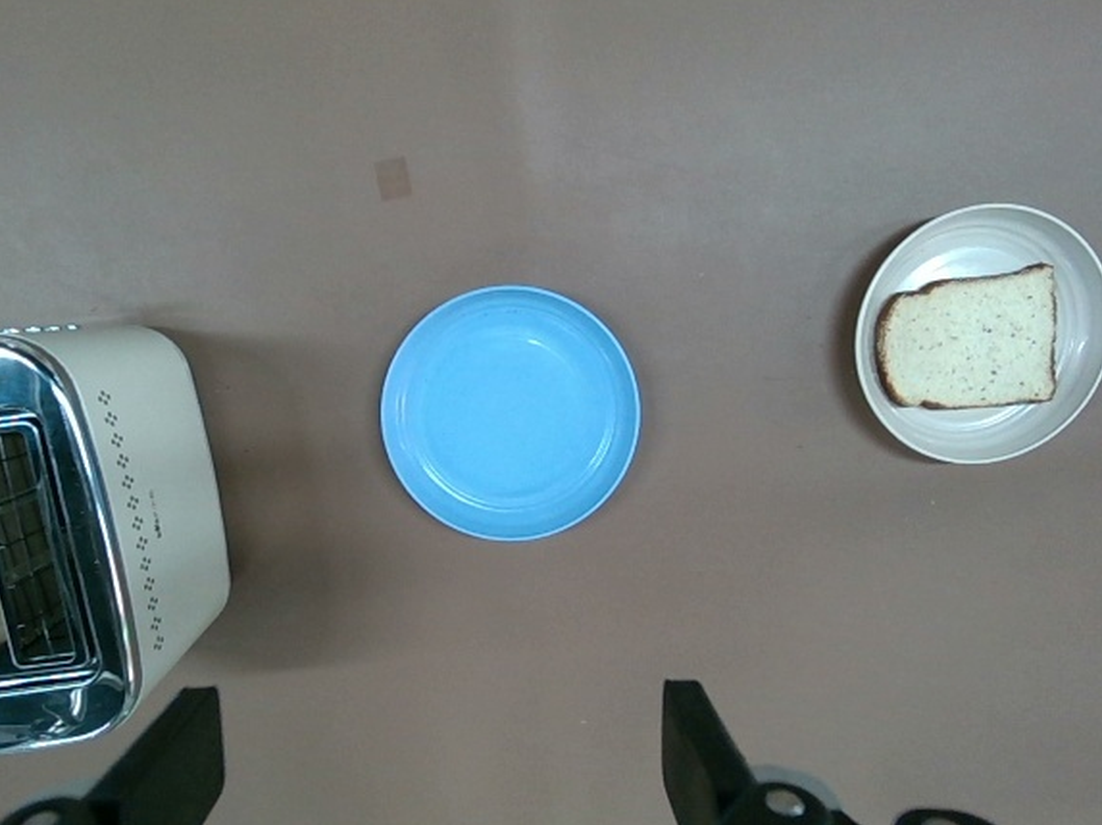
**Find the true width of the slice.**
approx. 13.9 cm

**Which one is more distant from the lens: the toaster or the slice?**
the slice

